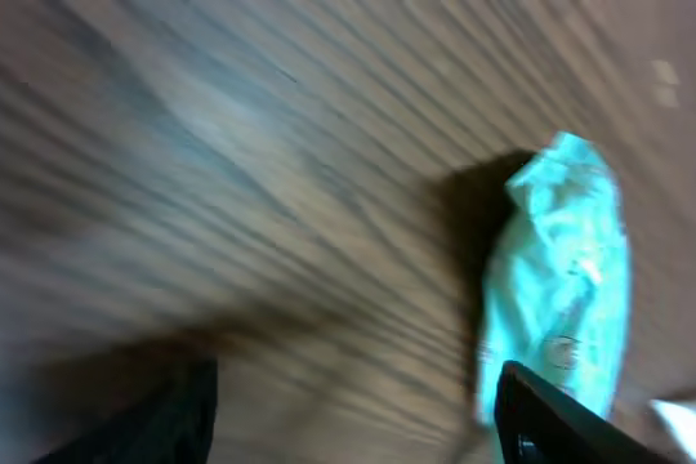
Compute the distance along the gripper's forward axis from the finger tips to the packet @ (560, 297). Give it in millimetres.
about 40mm

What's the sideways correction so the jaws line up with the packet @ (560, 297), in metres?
0.065m to the right

